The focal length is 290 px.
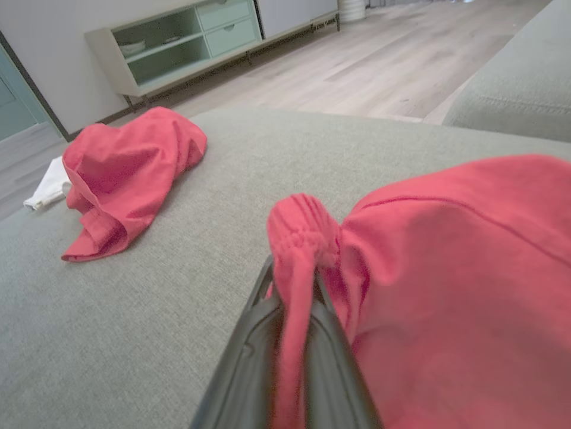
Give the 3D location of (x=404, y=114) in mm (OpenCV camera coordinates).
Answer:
(468, -392, 1180)

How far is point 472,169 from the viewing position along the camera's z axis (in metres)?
0.104

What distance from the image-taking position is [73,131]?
73.60 inches

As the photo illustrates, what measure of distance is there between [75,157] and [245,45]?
217.5cm

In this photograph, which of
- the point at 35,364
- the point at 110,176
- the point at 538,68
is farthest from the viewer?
the point at 538,68

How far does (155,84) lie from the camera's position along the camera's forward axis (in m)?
1.833

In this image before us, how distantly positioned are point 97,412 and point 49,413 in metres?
0.035

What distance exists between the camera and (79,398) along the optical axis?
0.148m

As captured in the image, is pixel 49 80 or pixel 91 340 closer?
pixel 91 340

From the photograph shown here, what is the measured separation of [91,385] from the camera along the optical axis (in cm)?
15.2

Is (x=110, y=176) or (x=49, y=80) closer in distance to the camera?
(x=110, y=176)

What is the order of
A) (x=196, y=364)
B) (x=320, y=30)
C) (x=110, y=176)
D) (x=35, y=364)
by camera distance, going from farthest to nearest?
(x=320, y=30) > (x=110, y=176) > (x=35, y=364) > (x=196, y=364)

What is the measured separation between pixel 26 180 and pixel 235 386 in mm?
2049

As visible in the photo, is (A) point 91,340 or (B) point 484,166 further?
(A) point 91,340

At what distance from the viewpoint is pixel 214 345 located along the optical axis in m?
0.149

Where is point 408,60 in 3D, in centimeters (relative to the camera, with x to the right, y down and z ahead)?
(69.2, -86.5, 170.6)

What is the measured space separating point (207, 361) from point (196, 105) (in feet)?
6.404

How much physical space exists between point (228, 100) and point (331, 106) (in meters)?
0.729

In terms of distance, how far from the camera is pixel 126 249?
0.233m

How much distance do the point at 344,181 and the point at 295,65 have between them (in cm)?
214.0

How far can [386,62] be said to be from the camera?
1752 millimetres

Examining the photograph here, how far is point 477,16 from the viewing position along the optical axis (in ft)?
7.299

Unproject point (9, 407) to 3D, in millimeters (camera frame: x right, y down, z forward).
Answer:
(-165, 115, 158)
